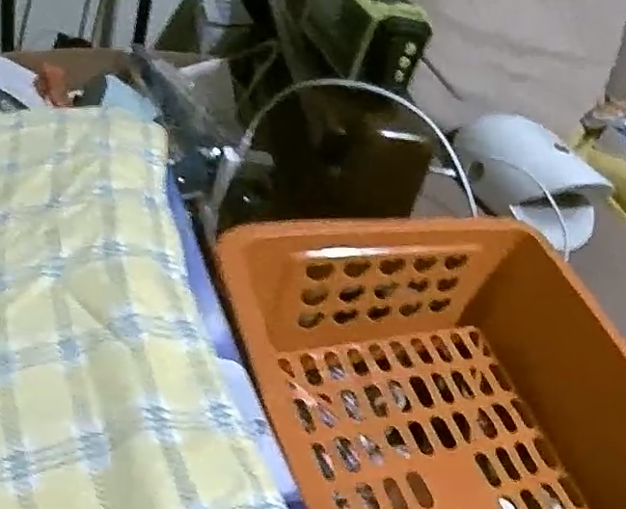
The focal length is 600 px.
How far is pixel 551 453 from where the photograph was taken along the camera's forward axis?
36.0cm

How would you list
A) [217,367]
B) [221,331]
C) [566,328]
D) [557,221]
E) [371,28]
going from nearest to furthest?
[217,367] < [221,331] < [566,328] < [371,28] < [557,221]

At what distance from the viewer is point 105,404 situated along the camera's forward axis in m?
0.210

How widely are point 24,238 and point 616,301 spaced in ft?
2.204

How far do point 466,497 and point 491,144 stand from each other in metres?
0.526

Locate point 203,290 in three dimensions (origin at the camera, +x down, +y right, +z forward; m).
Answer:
(0.016, -0.055, 0.293)

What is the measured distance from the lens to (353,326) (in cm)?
41.2

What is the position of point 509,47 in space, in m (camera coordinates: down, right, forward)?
(-0.333, 0.282, 0.857)

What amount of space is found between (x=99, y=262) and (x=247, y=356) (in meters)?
0.087

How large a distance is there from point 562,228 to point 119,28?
2.847 feet

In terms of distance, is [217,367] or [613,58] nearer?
[217,367]

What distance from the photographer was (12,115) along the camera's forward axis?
35.1 centimetres

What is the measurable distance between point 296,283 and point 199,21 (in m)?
0.692

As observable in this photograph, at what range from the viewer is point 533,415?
1.258 feet

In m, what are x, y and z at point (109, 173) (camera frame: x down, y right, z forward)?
(-0.048, -0.113, 0.313)

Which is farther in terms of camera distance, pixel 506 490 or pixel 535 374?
pixel 535 374

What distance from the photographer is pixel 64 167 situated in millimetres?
315

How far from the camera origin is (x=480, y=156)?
742mm

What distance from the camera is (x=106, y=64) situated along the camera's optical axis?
0.717m

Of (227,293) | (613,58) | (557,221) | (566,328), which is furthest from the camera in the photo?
(613,58)

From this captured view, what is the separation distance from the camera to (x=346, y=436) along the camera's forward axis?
0.345 meters

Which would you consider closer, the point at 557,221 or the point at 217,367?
the point at 217,367

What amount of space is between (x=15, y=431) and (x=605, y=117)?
0.988 meters
